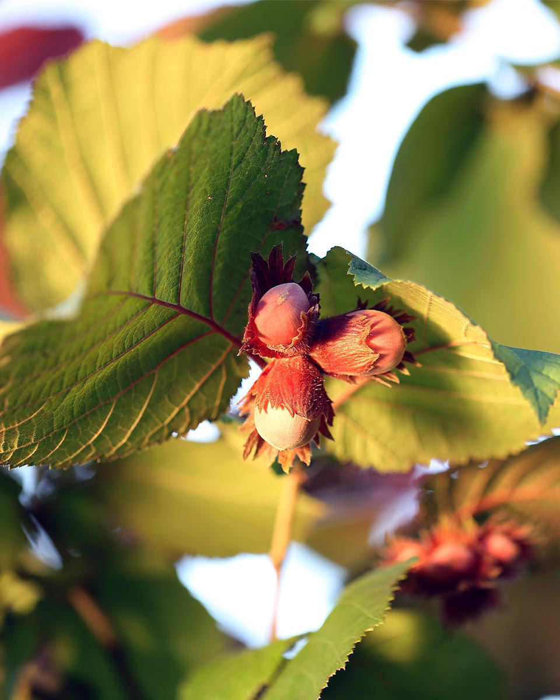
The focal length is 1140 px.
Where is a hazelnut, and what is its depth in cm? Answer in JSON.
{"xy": [359, 343], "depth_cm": 27.4}
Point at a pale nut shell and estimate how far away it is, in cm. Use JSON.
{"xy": [284, 427], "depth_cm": 27.5}
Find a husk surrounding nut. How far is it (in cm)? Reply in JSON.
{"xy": [287, 403], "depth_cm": 27.4}
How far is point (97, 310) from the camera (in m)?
0.30
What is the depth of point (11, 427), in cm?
29.3
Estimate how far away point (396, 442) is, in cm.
35.7
